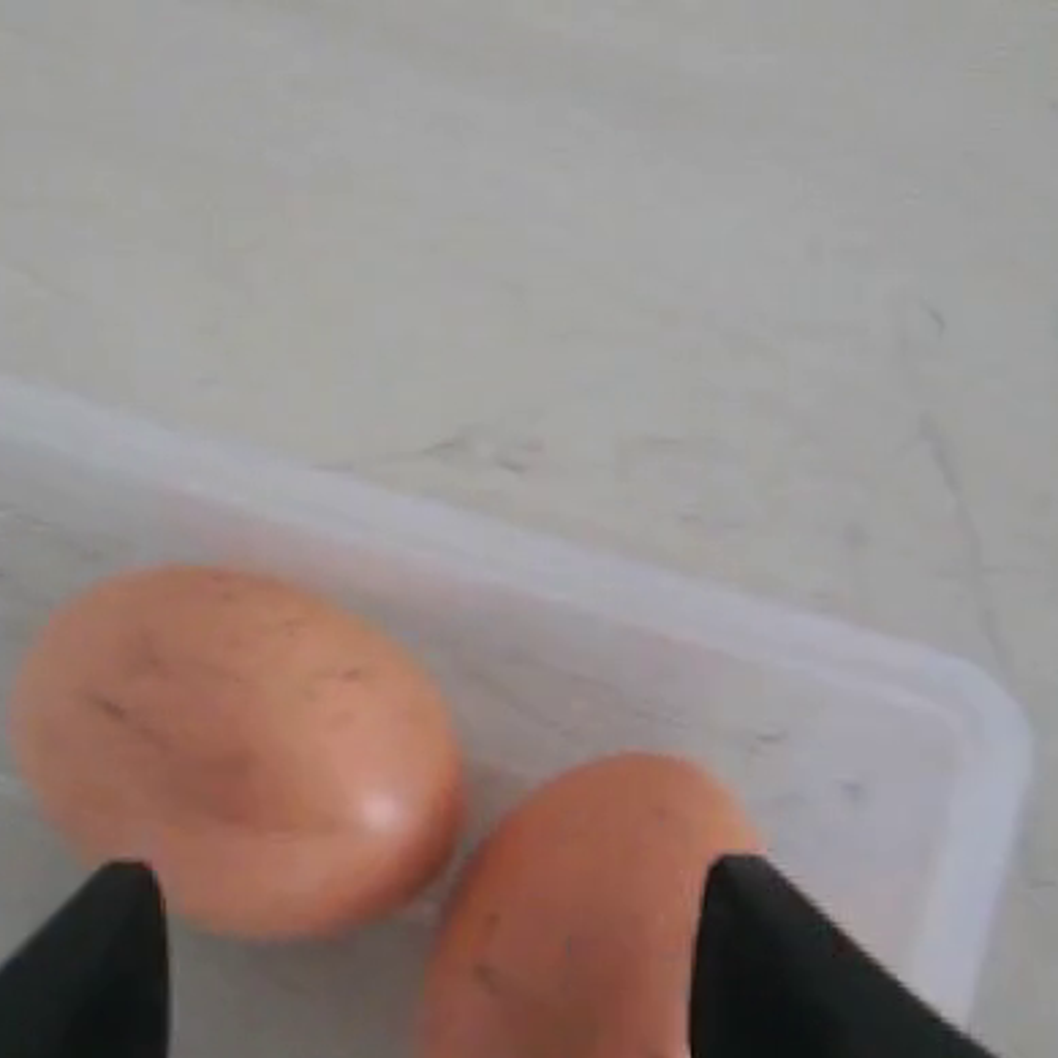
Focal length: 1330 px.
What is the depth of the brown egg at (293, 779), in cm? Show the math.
Actual span ~ 5.6 cm
Opposite edges: (41, 631), (440, 866)
Span in pixels = sqrt((440 - 41)**2 + (866 - 631)**2) = 463 px
Depth = focal length * actual span / span in pixels = 1330 * 5.6 / 463 = 16.1 cm
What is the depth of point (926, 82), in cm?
22.3
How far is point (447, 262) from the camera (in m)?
0.22
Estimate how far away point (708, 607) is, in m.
0.20
